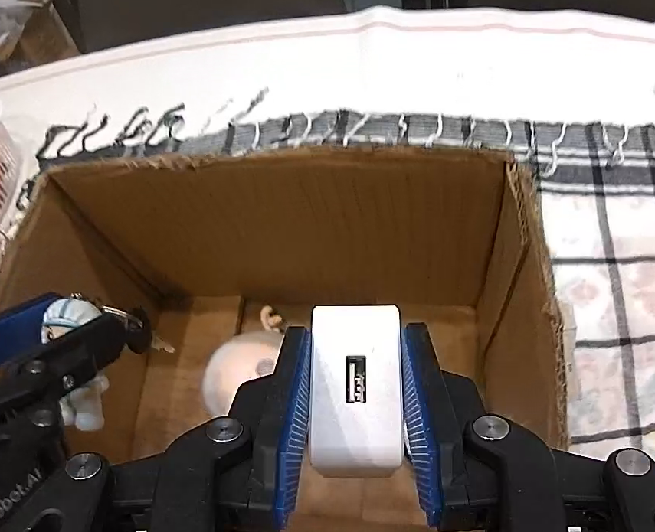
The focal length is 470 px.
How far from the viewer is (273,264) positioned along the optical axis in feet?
0.864

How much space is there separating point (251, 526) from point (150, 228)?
0.204 meters

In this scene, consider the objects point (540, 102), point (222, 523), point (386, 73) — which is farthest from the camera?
point (386, 73)

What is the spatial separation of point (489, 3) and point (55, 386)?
1.812 feet

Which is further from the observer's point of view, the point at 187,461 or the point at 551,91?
the point at 551,91

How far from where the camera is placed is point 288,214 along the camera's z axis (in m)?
0.217

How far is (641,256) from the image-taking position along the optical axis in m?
0.284

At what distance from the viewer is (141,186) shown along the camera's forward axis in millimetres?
211

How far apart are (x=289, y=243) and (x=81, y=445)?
170 millimetres

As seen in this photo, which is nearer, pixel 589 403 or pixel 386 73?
pixel 589 403

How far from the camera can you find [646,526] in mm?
51

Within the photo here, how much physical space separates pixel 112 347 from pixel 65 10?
5.735 ft

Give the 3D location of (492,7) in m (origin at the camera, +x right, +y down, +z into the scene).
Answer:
(0.191, -0.299, 0.465)

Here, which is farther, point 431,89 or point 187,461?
point 431,89

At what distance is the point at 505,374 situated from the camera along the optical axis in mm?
202

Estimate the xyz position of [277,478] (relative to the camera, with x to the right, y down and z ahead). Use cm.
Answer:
(-0.9, 3.6, 7.4)

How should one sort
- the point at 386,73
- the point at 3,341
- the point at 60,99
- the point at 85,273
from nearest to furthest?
the point at 3,341 < the point at 85,273 < the point at 386,73 < the point at 60,99

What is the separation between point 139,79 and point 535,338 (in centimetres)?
50.9

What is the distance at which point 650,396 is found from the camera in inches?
9.45

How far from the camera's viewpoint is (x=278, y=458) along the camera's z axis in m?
0.078

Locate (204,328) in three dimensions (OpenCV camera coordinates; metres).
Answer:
(-0.083, 0.043, 0.311)

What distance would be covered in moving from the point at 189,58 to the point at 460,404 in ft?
1.682

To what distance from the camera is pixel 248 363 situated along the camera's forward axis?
0.822ft
